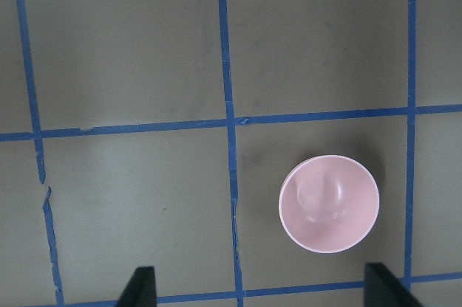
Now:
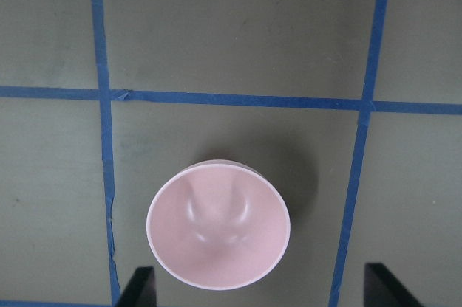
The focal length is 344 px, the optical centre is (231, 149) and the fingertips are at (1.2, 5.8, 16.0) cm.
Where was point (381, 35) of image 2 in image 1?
[415, 63]
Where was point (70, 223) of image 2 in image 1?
[204, 223]
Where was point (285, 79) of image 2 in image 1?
[354, 98]
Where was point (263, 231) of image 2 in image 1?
[355, 207]
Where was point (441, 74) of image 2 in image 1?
[459, 84]
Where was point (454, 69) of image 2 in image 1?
out of view
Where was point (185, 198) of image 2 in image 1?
[295, 189]
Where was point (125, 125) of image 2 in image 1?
[245, 142]
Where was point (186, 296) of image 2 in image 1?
[296, 274]
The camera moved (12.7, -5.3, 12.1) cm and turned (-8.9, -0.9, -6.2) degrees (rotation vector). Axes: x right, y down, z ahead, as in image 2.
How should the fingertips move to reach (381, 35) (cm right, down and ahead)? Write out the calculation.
Same point in image 1: (415, 63)
Lens distortion: small
Corrected for the turn = (415, 63) rotated by (8.9, 0.9, 6.2) degrees = (443, 25)
Shift in x = 443 - 381 = 62 px
Pixels from centre = 443 - 231 = 212 px
Depth = (focal length * move right - pixels from centre * move ahead) / shift = (344 * 12.7 - 212 * 12.1) / 62 = (4368.8 - 2565.2) / 62 = 1803.6 / 62 = 29.1 cm
Right of the camera = (x - centre x) * depth / focal length = (381 - 231) * 29.1 / 344 = 12.7 cm
Down from the camera = (y - centre y) * depth / focal length = (35 - 149) * 29.1 / 344 = -9.6 cm
Offset = (right, down, depth) - fingertips = (12.7, -9.6, 29.1) - (1.2, 5.8, 16.0) = (11.5, -15.4, 13.1) cm
Would closing now pinch that exact spot? no
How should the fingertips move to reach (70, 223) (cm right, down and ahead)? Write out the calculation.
Same point in image 1: (204, 223)
Lens distortion: small
Corrected for the turn = (204, 223) rotated by (8.9, 0.9, 6.2) degrees = (205, 166)
Shift in x = 205 - 70 = 135 px
Pixels from centre = 205 - 231 = -26 px
Depth = (focal length * move right - pixels from centre * move ahead) / shift = (344 * 12.7 - (-26) * 12.1) / 135 = (4368.8 - (-314.6)) / 135 = 4683.4 / 135 = 34.7 cm
Right of the camera = (x - centre x) * depth / focal length = (70 - 231) * 34.7 / 344 = -16.2 cm
Down from the camera = (y - centre y) * depth / focal length = (223 - 149) * 34.7 / 344 = 7.5 cm
Offset = (right, down, depth) - fingertips = (-16.2, 7.5, 34.7) - (1.2, 5.8, 16.0) = (-17.4, 1.7, 18.7) cm
Would closing now pinch that exact spot? no
